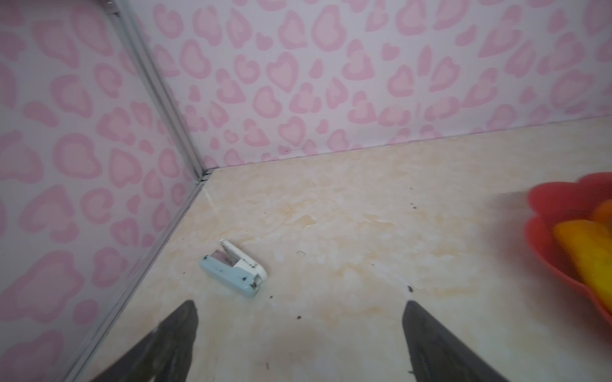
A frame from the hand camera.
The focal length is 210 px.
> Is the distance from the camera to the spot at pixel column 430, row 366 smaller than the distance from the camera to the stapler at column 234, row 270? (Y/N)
Y
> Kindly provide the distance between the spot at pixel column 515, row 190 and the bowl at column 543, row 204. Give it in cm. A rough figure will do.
Around 10 cm.
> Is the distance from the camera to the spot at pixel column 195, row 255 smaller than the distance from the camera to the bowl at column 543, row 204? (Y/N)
N
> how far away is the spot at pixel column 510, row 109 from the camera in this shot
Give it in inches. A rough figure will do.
Maybe 19 in.
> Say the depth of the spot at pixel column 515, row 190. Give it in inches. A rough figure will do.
Roughly 14 in from the viewpoint.
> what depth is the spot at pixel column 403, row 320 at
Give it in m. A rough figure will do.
Around 0.09 m.
